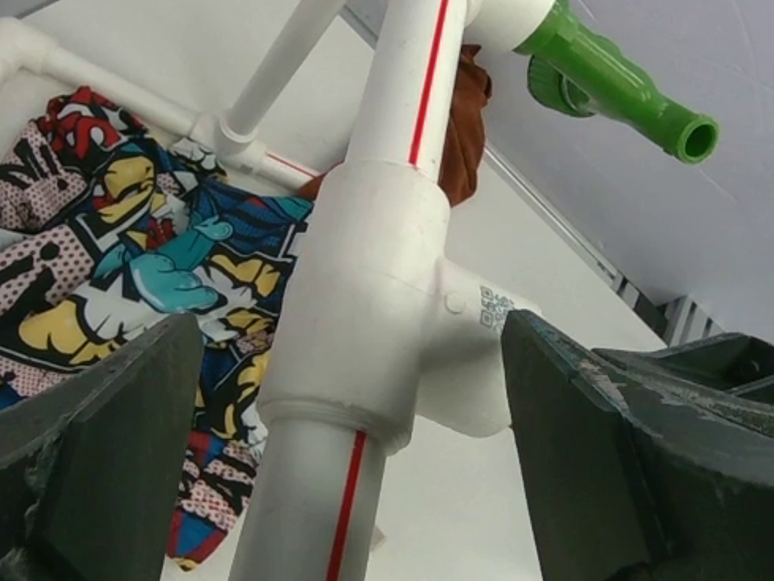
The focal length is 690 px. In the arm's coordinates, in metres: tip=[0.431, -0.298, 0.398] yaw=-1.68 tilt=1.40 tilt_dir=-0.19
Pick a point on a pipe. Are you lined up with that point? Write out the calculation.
Pipe: pixel (276, 67)
Spot straight below the gripper: (349, 321)
Offset right in the picture ≈ 0.050 m (as if seen from straight overhead; perspective puts the point's pixel left of the landing spot)
Offset up in the picture ≈ 0.271 m
Picture right, in the arm's axes = (cos(yaw), sin(yaw)) = (cos(-1.68), sin(-1.68)) = (-0.109, -0.994)
Picture up, in the arm's axes = (-sin(yaw), cos(yaw)) = (0.994, -0.109)
Move = offset right * picture right + offset up * picture up = 0.050 * (-0.109, -0.994) + 0.271 * (0.994, -0.109) = (0.264, -0.079) m
Target = tip + move = (0.431, -0.298) + (0.264, -0.079) = (0.695, -0.377) m
Length of the move = sqrt(0.264^2 + (-0.079)^2) = 0.276 m
Lined up (within 0.02 m)? 0.276 >= 0.02, so no
